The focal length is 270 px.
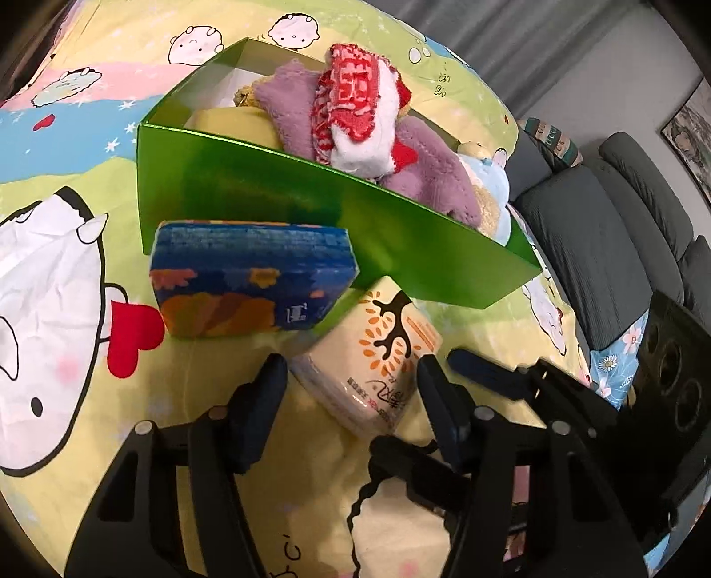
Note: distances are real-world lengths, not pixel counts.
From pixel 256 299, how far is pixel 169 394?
2.27 inches

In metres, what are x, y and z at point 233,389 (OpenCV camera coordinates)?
(-0.053, 0.042, 0.103)

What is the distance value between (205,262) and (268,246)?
0.022 meters

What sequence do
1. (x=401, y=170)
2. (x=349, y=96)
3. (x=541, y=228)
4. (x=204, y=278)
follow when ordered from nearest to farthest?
(x=204, y=278) → (x=349, y=96) → (x=401, y=170) → (x=541, y=228)

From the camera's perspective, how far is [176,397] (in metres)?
0.088

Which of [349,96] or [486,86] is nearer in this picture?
[349,96]

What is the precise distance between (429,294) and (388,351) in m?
0.081

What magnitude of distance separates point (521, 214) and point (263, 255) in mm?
921

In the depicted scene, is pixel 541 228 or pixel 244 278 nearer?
pixel 244 278

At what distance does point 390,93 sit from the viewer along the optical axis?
0.327 feet

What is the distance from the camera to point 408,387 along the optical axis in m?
0.116

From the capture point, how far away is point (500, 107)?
19.12 inches

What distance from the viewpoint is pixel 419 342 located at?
13.4 centimetres

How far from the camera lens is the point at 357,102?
95 mm

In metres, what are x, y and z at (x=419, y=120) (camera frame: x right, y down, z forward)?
(0.043, -0.116, 0.156)

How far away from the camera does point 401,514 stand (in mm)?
104

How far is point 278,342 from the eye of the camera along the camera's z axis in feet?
0.407

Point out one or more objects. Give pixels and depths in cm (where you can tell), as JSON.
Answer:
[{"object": "grey sofa", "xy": [613, 231]}, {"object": "red-and-white sock", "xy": [360, 116], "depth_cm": 9.8}, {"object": "blue tissue pack", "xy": [249, 276], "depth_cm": 8.0}, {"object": "green box", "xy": [276, 200], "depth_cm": 9.2}]
